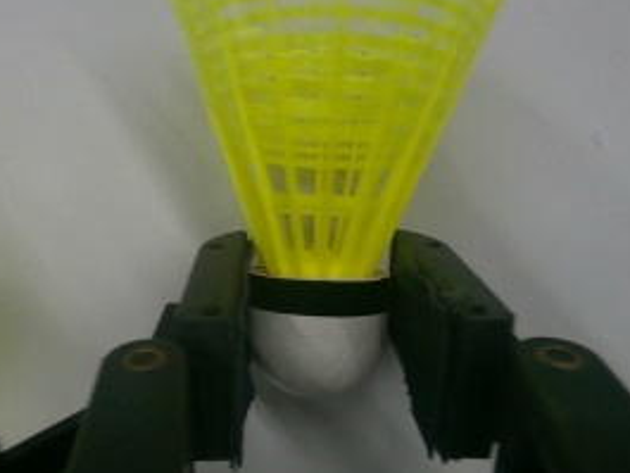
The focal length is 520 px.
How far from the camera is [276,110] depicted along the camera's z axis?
0.262 ft

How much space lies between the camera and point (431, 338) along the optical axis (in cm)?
7.7

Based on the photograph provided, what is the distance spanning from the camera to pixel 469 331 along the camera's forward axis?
7.0 cm

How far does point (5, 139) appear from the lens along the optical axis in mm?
115

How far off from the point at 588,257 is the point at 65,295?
122 millimetres

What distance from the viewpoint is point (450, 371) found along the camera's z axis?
72 mm

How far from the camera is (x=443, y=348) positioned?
73mm

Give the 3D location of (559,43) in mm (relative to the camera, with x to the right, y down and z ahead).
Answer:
(65, -52, 144)

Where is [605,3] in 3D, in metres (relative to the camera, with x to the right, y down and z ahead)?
(0.080, -0.065, 0.149)

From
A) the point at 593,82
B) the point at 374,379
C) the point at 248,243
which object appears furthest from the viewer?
the point at 593,82

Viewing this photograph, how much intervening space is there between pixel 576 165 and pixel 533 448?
0.09 m

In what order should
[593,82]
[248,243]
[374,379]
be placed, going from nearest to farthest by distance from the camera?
[248,243] < [374,379] < [593,82]

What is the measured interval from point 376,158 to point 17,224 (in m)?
0.08

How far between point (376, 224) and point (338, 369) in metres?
0.02

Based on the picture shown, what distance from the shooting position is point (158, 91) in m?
0.12

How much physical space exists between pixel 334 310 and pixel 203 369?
2.3cm

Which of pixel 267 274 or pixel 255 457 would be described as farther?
pixel 255 457

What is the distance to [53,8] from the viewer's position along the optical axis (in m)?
0.12

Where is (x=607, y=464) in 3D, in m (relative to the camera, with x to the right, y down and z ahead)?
(0.028, 0.022, 0.052)

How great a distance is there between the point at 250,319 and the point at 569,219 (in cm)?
8.8

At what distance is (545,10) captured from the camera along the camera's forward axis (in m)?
0.15

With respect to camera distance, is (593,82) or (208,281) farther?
(593,82)
